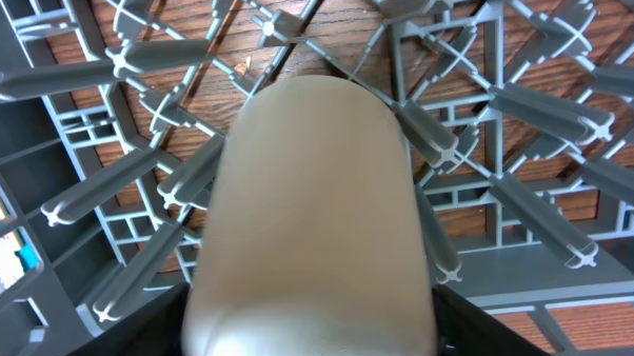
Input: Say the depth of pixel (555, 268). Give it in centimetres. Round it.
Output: 20cm.
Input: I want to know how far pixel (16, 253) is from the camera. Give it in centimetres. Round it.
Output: 25cm.
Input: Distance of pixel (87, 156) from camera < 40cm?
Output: Yes.
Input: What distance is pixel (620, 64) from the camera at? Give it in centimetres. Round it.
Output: 17cm.
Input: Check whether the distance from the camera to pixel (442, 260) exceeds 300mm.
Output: No.
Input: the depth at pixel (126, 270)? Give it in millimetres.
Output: 177mm.
